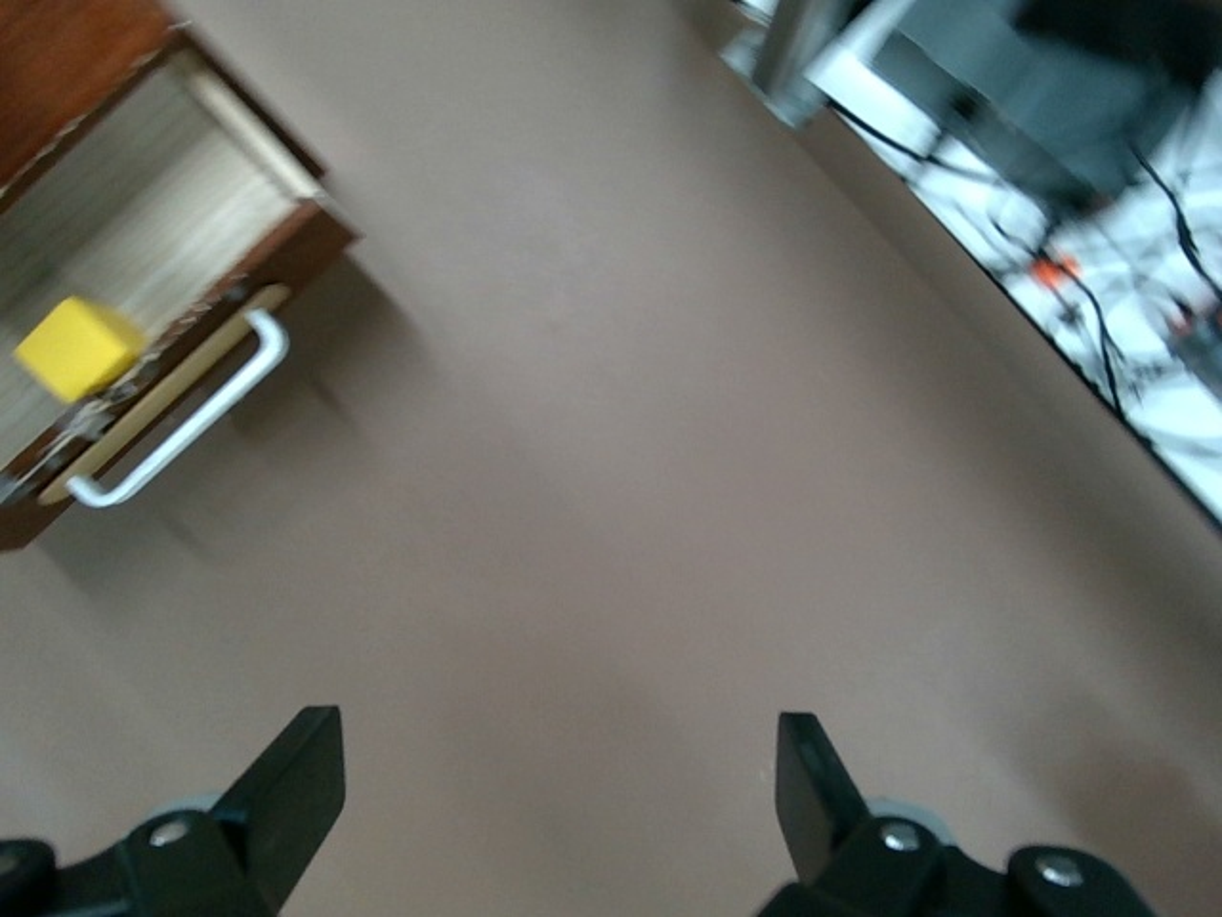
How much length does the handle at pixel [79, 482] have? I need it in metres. 0.167 meters
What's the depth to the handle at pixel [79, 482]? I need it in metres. 0.469 meters
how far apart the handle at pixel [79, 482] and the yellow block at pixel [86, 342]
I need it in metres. 0.092 meters
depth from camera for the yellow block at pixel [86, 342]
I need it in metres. 0.443 meters
